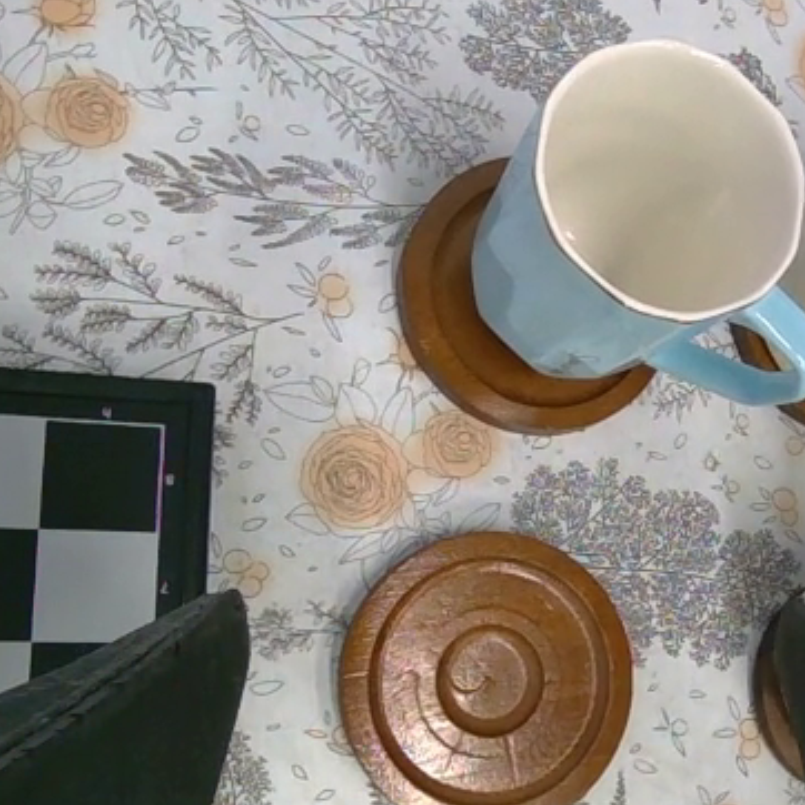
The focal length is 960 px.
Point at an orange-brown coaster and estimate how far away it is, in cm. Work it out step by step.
Location: (485, 661)
Endpoints: (339, 683), (630, 683)
Size in pixels = 630 - 339 = 291 px
Actual size ~ 10.8 cm
Depth = focal length * actual size / size in pixels = 960 * 10.8 / 291 = 35.6 cm
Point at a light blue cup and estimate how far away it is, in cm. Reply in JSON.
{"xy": [643, 219], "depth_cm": 33.8}
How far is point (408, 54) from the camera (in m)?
0.375
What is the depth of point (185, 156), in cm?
34.6
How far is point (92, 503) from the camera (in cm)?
30.6
